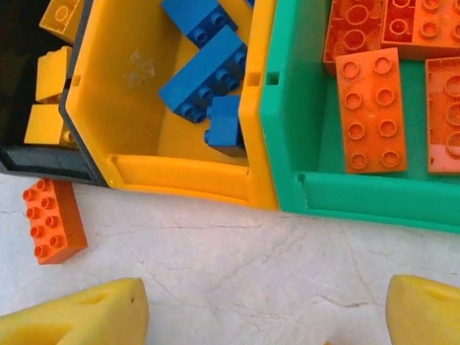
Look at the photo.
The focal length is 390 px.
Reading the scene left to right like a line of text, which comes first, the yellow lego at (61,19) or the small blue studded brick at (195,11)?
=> The yellow lego.
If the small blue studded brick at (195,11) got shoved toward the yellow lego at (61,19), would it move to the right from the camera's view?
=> No.
